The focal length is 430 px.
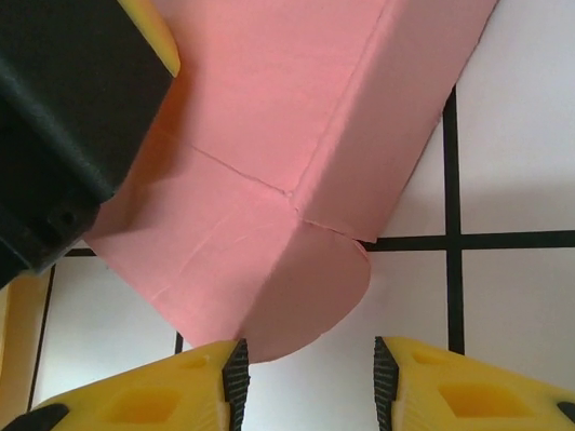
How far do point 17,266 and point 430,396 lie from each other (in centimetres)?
8.9

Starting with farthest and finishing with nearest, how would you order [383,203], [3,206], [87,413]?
[383,203] → [3,206] → [87,413]

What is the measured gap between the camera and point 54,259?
0.09 m

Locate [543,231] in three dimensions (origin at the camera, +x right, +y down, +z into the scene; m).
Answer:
(0.060, 0.004, 0.099)

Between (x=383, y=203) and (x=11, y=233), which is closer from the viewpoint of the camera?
(x=11, y=233)

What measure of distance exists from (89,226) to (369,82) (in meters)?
0.07

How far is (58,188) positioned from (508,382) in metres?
0.09

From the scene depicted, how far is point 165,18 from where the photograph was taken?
0.416 feet

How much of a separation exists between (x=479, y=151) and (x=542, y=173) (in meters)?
0.02

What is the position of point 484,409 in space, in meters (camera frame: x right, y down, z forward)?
(0.033, 0.033, 0.071)

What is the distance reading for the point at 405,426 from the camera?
0.07 m

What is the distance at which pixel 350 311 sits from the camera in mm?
124

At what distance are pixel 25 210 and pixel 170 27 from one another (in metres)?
0.07

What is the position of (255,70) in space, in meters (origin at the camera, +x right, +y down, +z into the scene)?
(-0.008, -0.035, 0.102)

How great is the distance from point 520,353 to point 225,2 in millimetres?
115

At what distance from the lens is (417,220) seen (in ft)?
0.38

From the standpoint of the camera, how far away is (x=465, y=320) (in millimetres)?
105

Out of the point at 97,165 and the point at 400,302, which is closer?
the point at 97,165

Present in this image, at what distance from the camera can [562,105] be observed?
10.1 cm

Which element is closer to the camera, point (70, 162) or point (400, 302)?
point (70, 162)

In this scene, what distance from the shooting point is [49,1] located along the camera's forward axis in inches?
3.45

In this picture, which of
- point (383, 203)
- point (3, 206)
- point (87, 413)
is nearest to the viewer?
point (87, 413)

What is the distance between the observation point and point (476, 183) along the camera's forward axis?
0.359 feet
